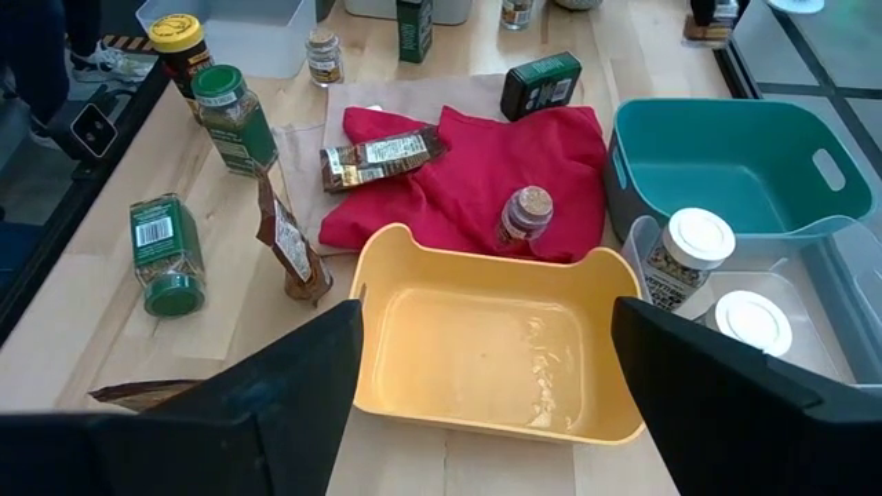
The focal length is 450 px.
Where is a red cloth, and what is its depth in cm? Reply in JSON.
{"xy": [462, 174], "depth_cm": 45.5}
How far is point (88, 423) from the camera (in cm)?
3.5
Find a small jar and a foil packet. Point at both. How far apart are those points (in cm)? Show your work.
Small jar: pixel (525, 218), depth ≈ 38.8 cm
Foil packet: pixel (379, 156), depth ≈ 45.7 cm
Offset in the image plane ≈ 15.2 cm
Depth offset = 45.7 − 38.8 = 6.9 cm
Straight-line distance = √(offset in the image plane² + depth offset²) = √(15.2² + 6.9²) = 16.7 cm
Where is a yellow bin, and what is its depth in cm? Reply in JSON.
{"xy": [491, 343], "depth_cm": 38.2}
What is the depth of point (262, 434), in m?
0.060
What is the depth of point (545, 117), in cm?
50.6
